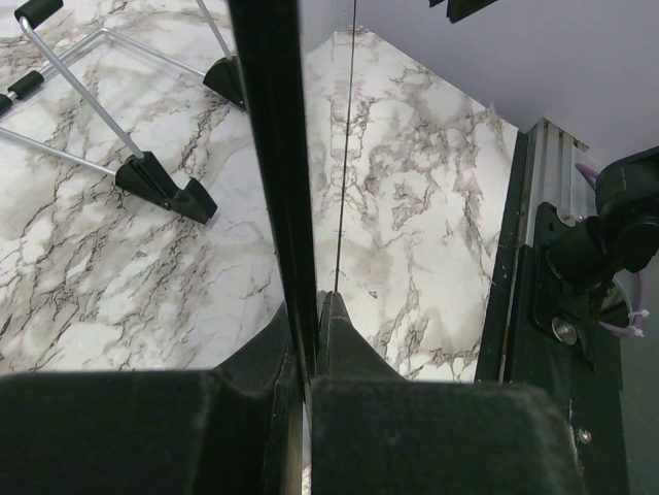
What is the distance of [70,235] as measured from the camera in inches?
10.76

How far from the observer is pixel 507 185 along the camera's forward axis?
517 millimetres

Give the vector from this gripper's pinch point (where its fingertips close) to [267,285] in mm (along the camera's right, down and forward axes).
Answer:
(-43, 6, 161)

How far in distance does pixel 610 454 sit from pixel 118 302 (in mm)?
417

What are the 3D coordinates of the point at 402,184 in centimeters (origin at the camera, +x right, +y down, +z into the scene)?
(7.5, -7.4, 43.6)

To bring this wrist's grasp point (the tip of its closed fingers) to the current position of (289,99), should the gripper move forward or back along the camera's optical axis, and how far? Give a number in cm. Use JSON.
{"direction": "back", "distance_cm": 10.0}

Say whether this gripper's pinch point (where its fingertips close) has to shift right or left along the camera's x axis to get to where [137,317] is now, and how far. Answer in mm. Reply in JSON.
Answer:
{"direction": "left", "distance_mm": 121}

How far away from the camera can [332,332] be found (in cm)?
10.1

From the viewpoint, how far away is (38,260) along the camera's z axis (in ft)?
0.845

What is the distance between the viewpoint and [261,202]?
1.147ft

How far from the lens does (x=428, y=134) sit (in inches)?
19.98

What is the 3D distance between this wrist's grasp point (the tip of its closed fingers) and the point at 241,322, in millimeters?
152

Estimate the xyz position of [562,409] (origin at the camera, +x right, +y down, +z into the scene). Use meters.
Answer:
(0.204, 0.139, 0.353)

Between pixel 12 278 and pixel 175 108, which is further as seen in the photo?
pixel 175 108

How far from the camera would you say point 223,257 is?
1.011 ft

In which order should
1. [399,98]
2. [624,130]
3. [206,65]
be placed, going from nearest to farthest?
[206,65], [399,98], [624,130]

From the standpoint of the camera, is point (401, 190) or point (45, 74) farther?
point (401, 190)

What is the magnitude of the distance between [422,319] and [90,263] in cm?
26.0

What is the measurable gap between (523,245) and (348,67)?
0.309 meters

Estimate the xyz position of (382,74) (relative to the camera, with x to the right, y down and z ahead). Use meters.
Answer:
(0.068, -0.240, 0.542)

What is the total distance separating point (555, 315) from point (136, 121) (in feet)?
1.438

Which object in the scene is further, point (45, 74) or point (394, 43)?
point (394, 43)

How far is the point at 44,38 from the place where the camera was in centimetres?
35.5

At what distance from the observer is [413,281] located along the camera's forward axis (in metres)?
0.369

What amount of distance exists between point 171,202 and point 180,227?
0.79 inches

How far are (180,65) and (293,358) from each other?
39.5cm

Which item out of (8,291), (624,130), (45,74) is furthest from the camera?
(624,130)
